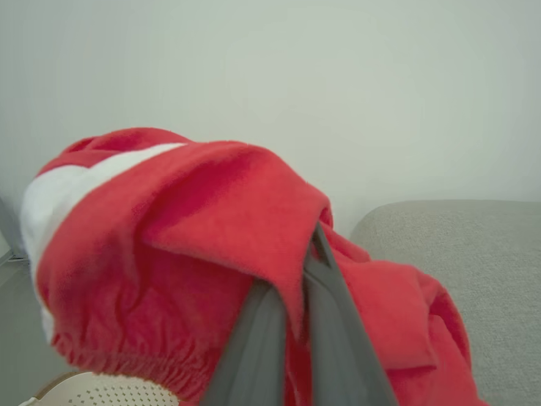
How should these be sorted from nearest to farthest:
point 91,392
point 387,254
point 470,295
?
point 470,295
point 387,254
point 91,392

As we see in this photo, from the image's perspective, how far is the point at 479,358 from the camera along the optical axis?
0.240 m

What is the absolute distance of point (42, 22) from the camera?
0.540 metres

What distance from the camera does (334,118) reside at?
1.868ft

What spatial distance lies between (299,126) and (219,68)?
18.0 cm

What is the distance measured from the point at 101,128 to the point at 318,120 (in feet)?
1.442

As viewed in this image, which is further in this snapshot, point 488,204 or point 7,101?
point 7,101

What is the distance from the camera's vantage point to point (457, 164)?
22.93 inches

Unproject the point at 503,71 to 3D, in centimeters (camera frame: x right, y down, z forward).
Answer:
(39.8, -22.4, 48.3)

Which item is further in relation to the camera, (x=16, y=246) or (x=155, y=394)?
(x=16, y=246)

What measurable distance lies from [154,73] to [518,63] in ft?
2.091

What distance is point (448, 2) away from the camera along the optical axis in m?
0.445

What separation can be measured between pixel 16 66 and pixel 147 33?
279 mm

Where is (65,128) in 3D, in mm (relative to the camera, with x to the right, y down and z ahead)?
(-425, -154, 642)

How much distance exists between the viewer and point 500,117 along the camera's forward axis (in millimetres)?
524

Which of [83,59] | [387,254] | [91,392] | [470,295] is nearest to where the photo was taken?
[470,295]

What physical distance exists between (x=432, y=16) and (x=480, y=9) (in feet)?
0.238

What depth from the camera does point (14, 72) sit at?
59.1cm

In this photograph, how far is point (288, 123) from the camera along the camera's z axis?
1.922 ft

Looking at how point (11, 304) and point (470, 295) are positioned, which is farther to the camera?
point (11, 304)

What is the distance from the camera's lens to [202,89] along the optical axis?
571 mm

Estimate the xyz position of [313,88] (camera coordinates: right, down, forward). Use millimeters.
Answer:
(79, -208, 546)

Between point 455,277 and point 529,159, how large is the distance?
42.1cm
